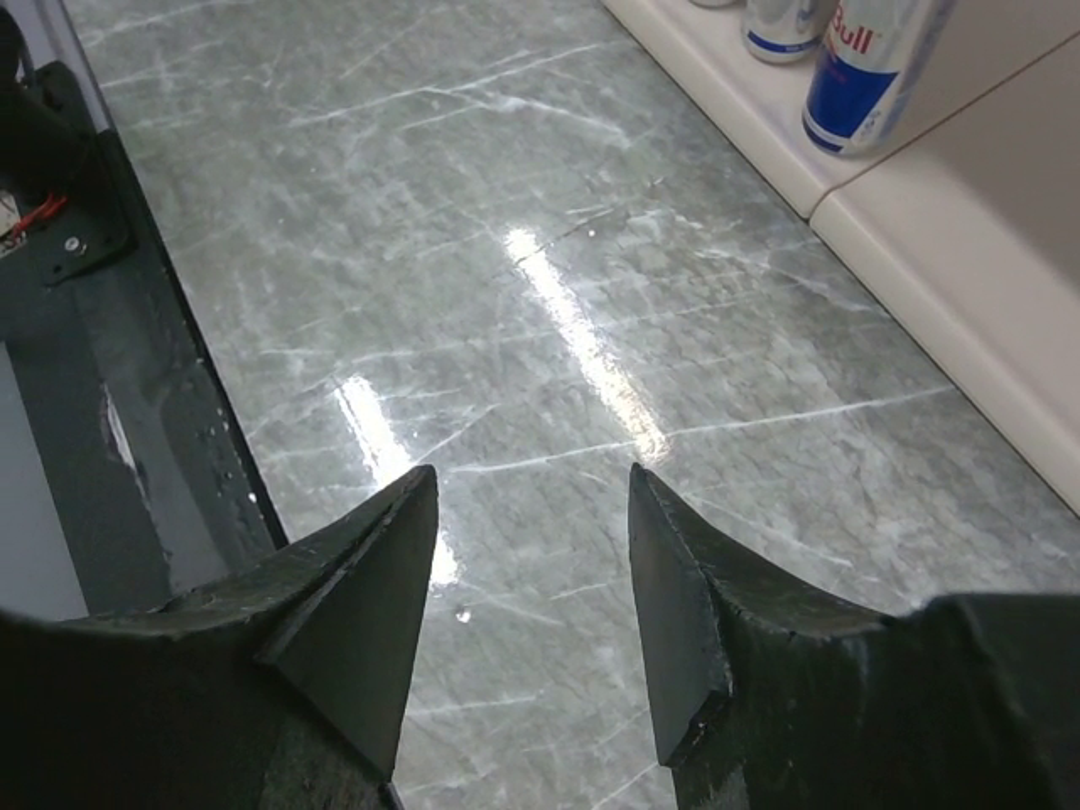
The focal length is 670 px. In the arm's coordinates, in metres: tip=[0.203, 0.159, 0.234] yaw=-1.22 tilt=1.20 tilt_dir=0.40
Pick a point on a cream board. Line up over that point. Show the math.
Cream board: at (996, 37)
Where the gripper would land: (600, 566)
Error right in the image ≈ 0.252 m
Error up in the image ≈ 0.309 m
Image right, in the arm's axes = (cos(yaw), sin(yaw)) = (cos(-1.22), sin(-1.22)) = (0.344, -0.939)
Image up, in the arm's axes = (-sin(yaw), cos(yaw)) = (0.939, 0.344)
Move = error right × image right + error up × image up = 0.252 × (0.344, -0.939) + 0.309 × (0.939, 0.344) = (0.377, -0.130) m
Target = tip + move = (0.203, 0.159) + (0.377, -0.130) = (0.580, 0.029) m
Distance to move = √(0.377² + (-0.130)²) = 0.399 m
Lined up to begin with (within 0.02 m)? 0.399 ≥ 0.02, so no
